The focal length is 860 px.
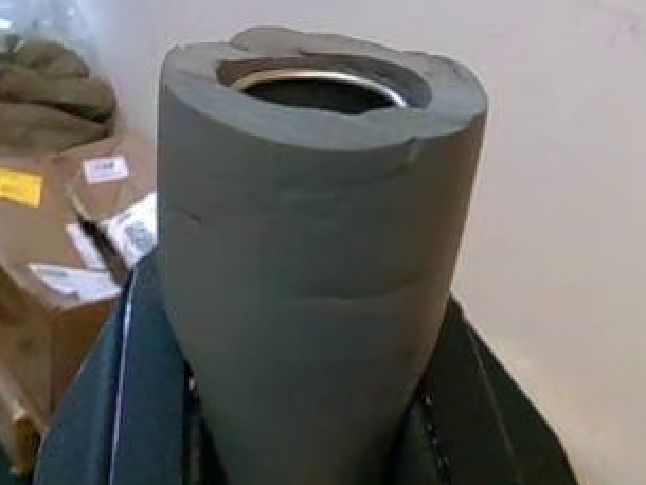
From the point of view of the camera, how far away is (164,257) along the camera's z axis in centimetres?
7.1

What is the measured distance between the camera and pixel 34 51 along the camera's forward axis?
1.180 m

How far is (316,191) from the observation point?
0.061 meters

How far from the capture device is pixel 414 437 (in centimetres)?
7.7

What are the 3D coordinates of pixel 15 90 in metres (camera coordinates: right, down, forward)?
(-0.437, -0.215, 1.168)

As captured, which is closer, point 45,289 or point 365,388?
point 365,388

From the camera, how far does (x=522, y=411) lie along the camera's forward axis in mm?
78

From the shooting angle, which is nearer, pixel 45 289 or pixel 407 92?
pixel 407 92

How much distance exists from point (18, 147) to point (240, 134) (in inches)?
47.91

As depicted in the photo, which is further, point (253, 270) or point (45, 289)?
point (45, 289)

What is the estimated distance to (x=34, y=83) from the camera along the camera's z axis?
1.183 metres

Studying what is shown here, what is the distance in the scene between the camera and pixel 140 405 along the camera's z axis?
72 mm

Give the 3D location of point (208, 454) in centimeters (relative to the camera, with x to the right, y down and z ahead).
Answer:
(-1.0, 1.9, 7.8)

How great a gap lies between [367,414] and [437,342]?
0.041ft

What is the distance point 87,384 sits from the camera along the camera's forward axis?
0.250 feet

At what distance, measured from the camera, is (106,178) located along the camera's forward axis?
1172 mm

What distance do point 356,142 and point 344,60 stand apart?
0.018 m

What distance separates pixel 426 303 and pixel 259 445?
0.062ft

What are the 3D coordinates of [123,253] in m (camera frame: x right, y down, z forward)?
(-0.257, 0.014, 1.096)
